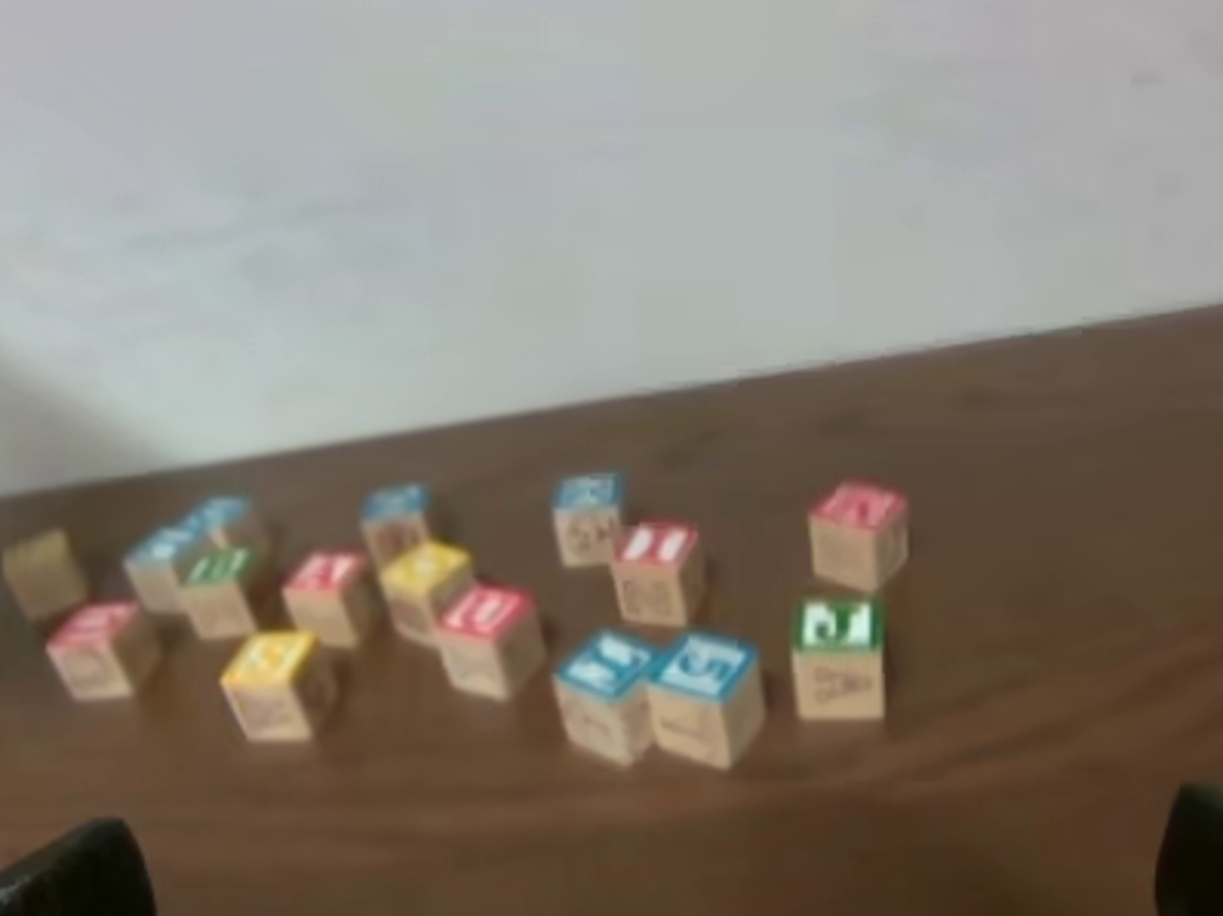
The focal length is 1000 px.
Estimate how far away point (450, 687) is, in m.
0.401
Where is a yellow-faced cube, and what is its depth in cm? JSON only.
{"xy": [425, 582], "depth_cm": 41.7}
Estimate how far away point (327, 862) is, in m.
0.332
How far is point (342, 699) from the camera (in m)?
0.407
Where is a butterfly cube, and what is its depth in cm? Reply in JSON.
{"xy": [600, 674], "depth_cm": 34.6}
